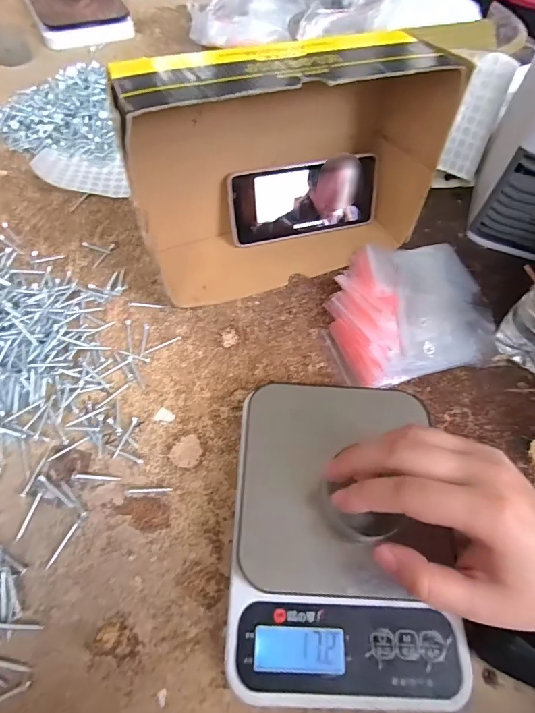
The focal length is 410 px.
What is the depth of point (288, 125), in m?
0.32
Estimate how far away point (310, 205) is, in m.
0.43
